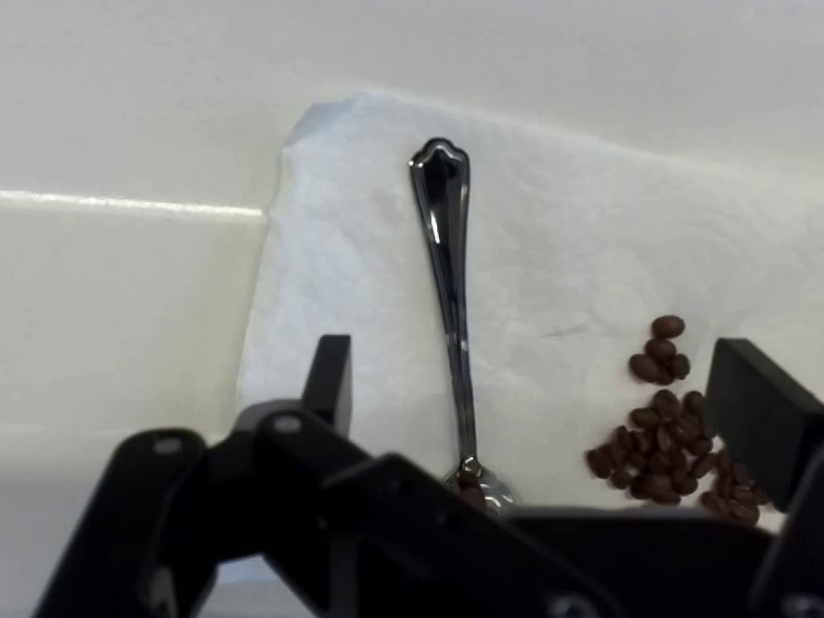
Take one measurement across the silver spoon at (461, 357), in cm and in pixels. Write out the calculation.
True size ~ 12.5 cm
Edges: (433, 139), (479, 487)
Size in the image = sqrt((479 - 433)**2 + (487 - 139)**2) = 351 px
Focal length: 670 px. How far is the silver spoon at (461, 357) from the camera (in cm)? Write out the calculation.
Depth = focal length * true size / size in the image = 670 * 12.5 / 351 = 23.9 cm
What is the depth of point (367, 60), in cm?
21.2
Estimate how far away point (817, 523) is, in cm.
8.4
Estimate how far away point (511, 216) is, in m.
0.225
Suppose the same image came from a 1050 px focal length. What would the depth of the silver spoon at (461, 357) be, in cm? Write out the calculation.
Depth = focal length * true size / size in the image = 1050 * 12.5 / 351 = 37.4 cm
